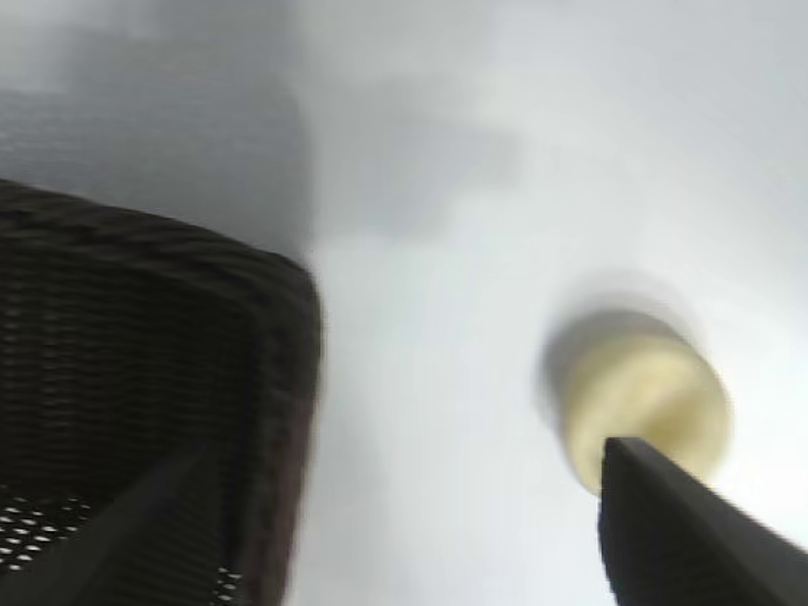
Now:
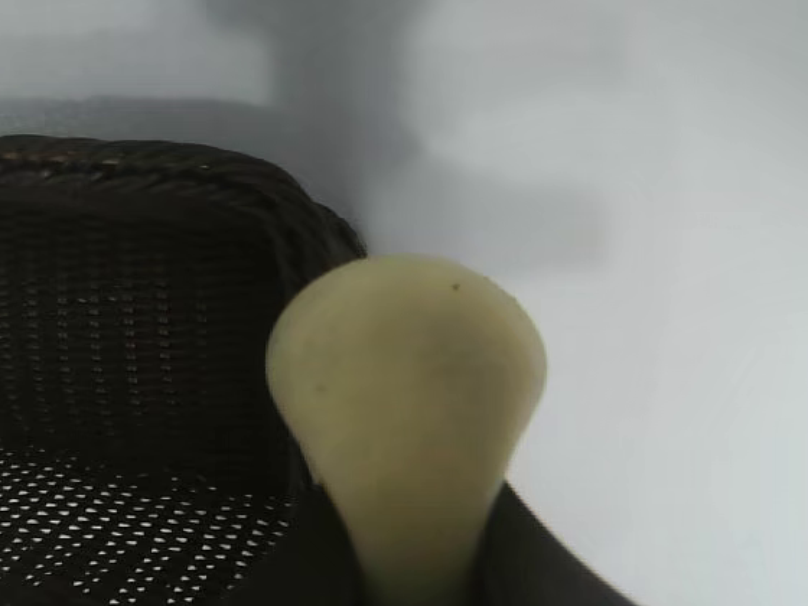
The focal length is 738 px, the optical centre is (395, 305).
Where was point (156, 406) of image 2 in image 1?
[66, 430]
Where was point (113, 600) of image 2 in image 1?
out of view
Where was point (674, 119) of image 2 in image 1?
[626, 219]
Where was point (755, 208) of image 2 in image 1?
[687, 313]
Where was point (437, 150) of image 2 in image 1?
[396, 212]
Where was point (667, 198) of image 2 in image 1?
[610, 292]
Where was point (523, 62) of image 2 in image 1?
[490, 140]
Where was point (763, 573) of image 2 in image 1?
out of view
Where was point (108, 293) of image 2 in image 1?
[20, 307]
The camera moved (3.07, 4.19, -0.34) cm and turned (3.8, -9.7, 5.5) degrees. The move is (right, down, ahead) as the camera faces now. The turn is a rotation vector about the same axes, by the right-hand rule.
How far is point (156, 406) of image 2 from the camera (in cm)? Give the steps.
In image 1: (66, 430)
Lens distortion: small
With the camera's turn undone = (66, 430) rotated by (-3.8, 9.7, -5.5) degrees = (218, 496)
Parallax in y = 496 − 406 = 90 px
Pixels from centre = 496 − 305 = 191 px
Depth = (focal length × move down − pixels from centre × move ahead) / parallax = (738 × 4.19 − 191 × (-0.34)) / 90 = (3092.22 − (-64.94)) / 90 = 3157.16 / 90 = 35.1 cm
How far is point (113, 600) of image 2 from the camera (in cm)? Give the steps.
In image 1: out of view, so can't triangulate
Depth ≈ 29.3 cm
